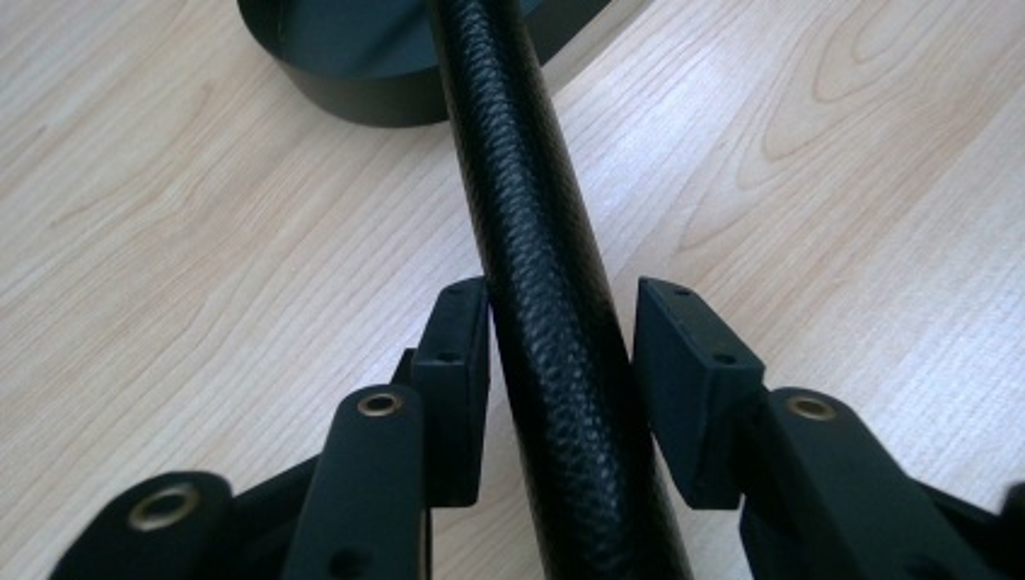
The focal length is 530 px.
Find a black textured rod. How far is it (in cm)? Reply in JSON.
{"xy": [603, 515], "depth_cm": 8.1}
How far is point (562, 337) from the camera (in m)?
0.093
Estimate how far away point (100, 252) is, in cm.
23.2
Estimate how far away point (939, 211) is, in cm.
16.9
